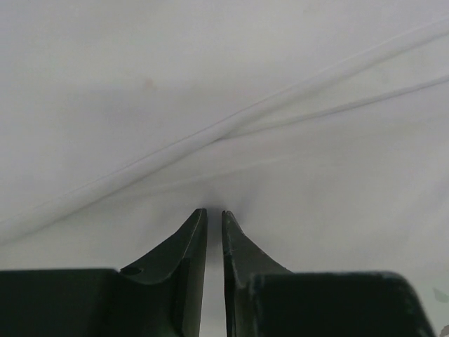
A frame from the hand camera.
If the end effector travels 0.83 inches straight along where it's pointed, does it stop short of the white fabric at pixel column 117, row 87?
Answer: Yes
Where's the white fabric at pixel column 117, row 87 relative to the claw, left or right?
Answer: left
